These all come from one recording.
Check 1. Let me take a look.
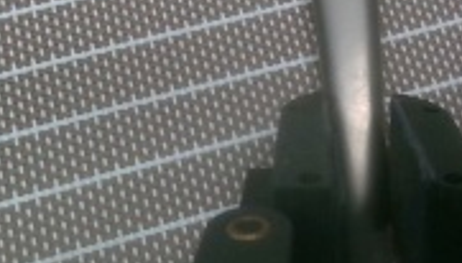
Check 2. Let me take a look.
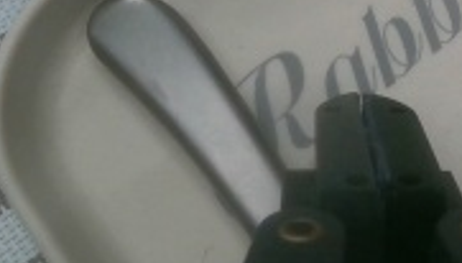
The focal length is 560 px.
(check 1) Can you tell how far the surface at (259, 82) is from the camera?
The z-distance from the camera to the surface at (259, 82) is 11.3 cm.
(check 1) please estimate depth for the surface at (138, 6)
The distance from the camera to the surface at (138, 6) is 11.8 cm.
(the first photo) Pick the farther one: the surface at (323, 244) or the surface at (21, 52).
Depth comparison of the surface at (323, 244) and the surface at (21, 52): the farther is the surface at (21, 52).
